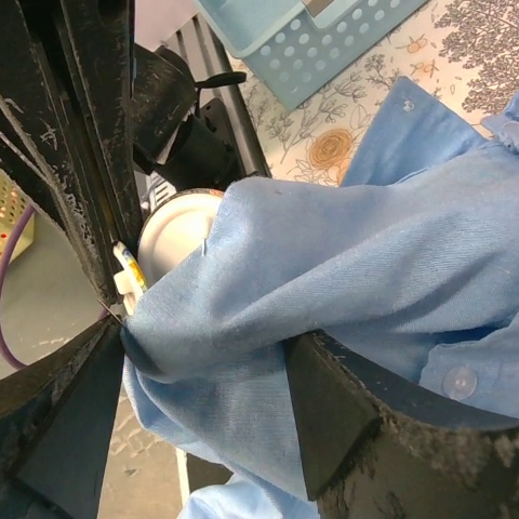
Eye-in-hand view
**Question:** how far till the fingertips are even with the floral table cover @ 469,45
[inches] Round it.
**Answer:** 10 in.

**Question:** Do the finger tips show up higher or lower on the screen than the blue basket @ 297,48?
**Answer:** Lower.

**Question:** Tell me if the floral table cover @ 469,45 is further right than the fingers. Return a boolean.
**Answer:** True

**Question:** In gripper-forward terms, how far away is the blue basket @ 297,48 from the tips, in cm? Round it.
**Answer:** 30 cm.

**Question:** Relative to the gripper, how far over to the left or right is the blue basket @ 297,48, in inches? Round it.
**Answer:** Right 3 in.

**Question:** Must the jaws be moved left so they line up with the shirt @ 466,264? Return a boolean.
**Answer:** False

